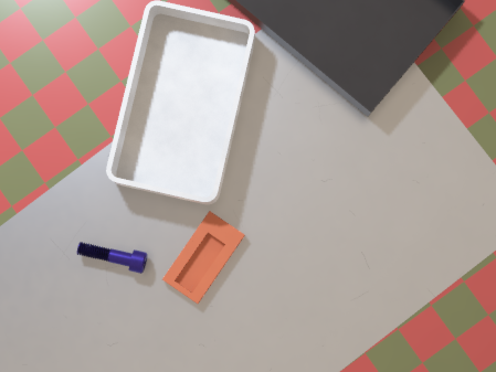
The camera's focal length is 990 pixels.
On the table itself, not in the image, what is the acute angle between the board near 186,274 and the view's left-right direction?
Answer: 56 degrees
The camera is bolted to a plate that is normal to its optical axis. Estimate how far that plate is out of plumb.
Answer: 85 degrees
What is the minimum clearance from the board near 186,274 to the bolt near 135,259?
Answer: 0.023 m
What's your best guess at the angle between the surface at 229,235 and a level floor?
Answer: 0 degrees
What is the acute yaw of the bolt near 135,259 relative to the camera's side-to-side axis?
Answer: 13 degrees
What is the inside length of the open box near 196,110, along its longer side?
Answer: 0.201 m
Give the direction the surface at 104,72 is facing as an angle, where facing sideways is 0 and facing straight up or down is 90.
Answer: 90 degrees
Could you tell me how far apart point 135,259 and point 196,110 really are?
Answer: 0.186 m
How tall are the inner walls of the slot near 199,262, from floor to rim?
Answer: 0.007 m
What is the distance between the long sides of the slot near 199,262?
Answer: 0.025 m
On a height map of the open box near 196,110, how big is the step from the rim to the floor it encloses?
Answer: 0.038 m
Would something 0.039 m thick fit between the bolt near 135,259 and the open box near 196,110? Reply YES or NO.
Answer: YES
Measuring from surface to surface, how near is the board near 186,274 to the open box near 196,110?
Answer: 0.008 m
